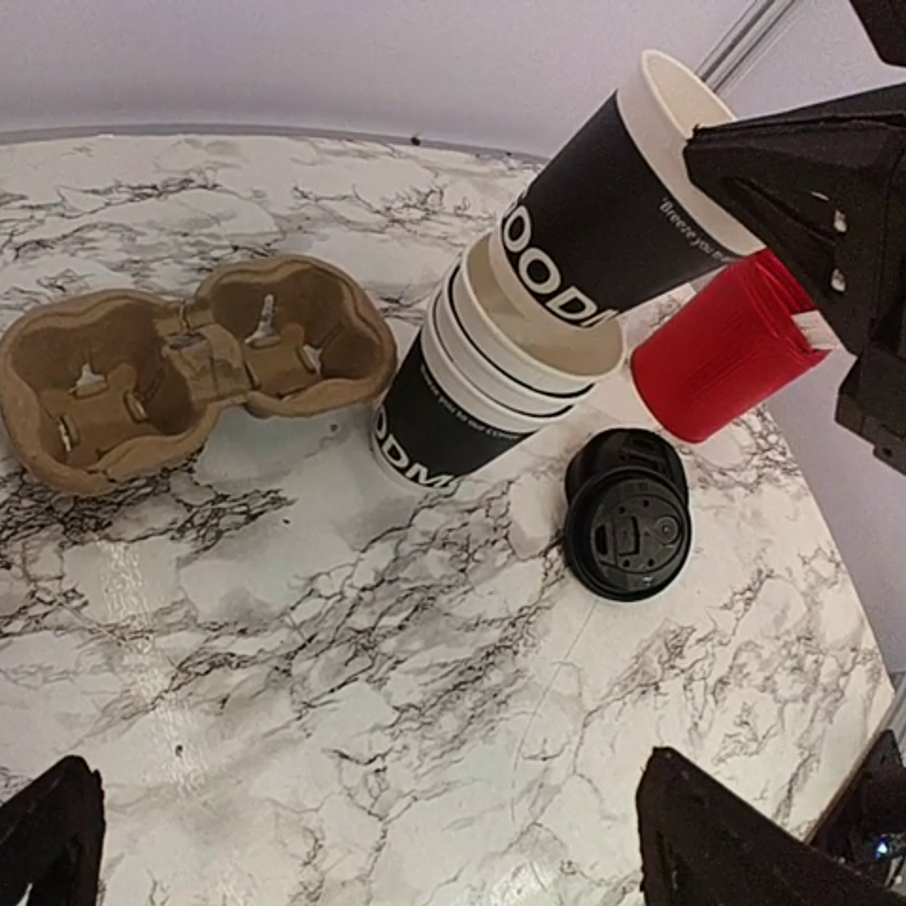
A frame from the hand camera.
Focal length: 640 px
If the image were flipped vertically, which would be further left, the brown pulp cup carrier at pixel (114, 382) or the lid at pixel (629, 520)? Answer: the brown pulp cup carrier
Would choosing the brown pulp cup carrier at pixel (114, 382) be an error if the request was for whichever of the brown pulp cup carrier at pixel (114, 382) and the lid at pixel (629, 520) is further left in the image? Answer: no
